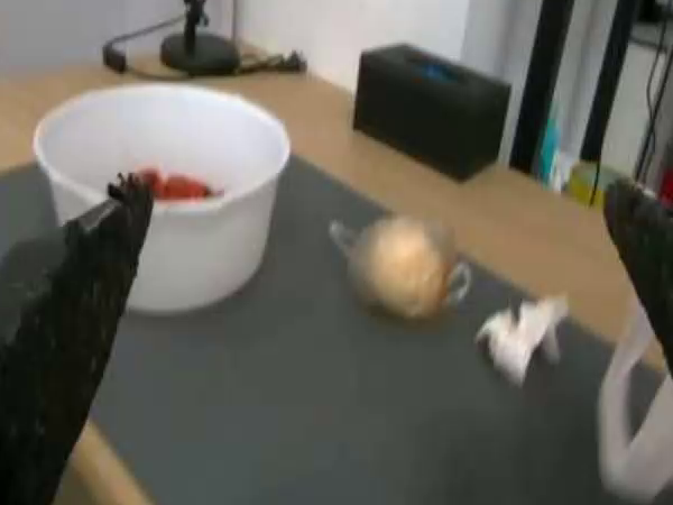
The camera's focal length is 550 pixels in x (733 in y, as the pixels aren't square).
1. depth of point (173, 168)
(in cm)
Approximately 61.0 centimetres.
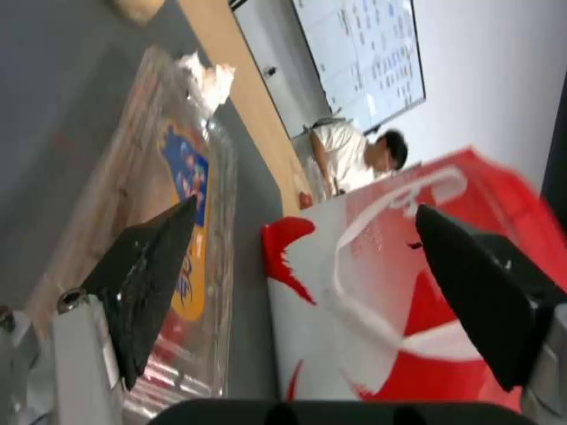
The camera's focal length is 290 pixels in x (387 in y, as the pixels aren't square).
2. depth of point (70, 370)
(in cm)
Approximately 5.8 centimetres.
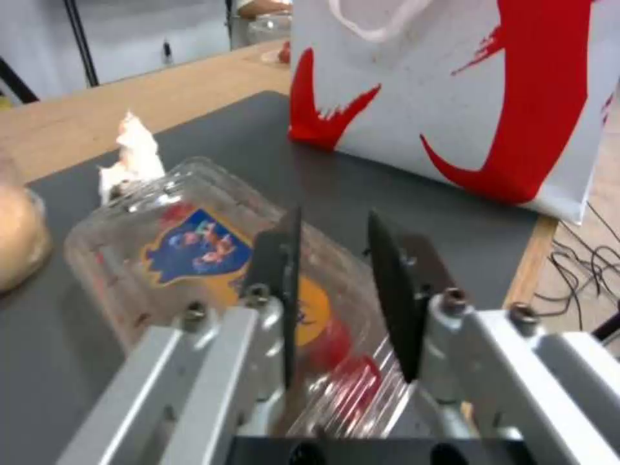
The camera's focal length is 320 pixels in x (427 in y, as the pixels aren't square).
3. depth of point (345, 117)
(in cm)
Approximately 30.8 centimetres.
